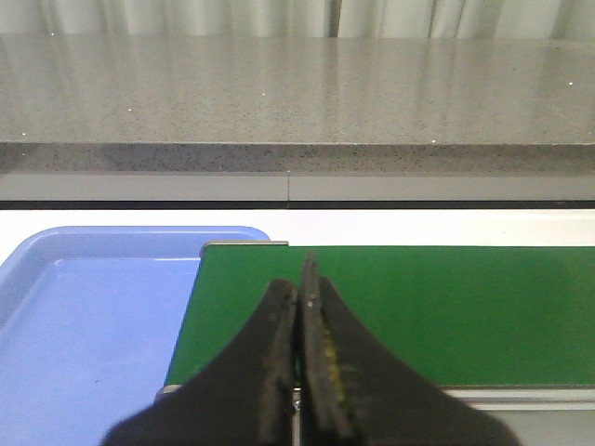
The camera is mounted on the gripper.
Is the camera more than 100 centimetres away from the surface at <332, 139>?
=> no
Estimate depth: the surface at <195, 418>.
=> Approximately 5.9 centimetres.
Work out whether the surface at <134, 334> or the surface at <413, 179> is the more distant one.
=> I'd go with the surface at <413, 179>.
